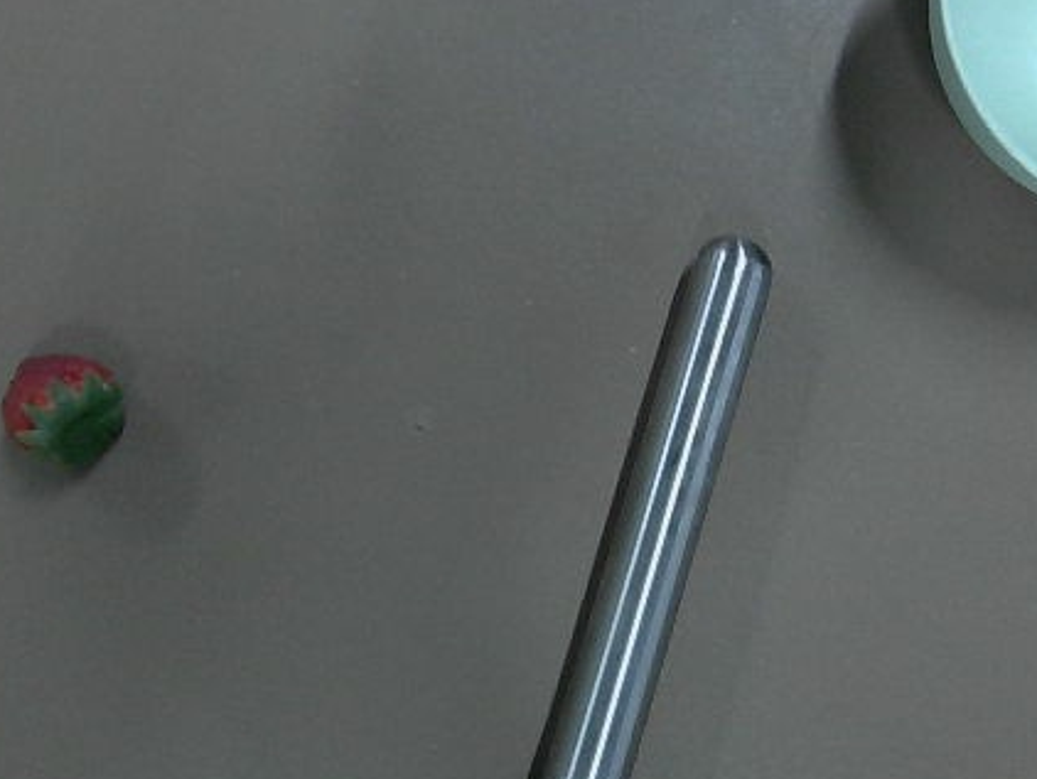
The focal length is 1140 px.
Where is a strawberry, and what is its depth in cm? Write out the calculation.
Position in the image: (62, 406)
Opposite edges: (10, 383), (120, 430)
Span in the image = sqrt((120 - 10)^2 + (430 - 383)^2) = 120 px
Physical span ≈ 3.3 cm
Depth = focal length * physical span / span in the image = 1140 * 3.3 / 120 = 31.4 cm
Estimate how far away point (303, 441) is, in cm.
34.9
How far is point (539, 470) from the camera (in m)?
0.35
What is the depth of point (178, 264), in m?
0.35
